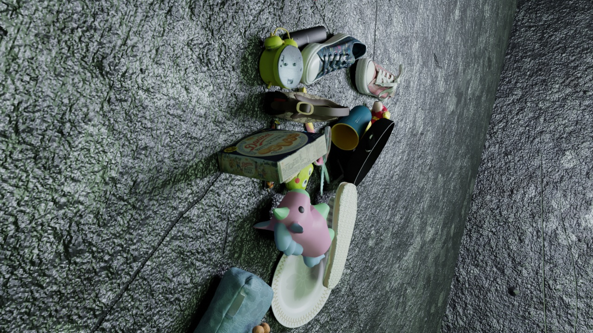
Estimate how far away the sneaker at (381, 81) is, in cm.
118.1
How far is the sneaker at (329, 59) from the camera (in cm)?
94.0
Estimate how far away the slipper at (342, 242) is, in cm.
106.6
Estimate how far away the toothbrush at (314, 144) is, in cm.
100.3
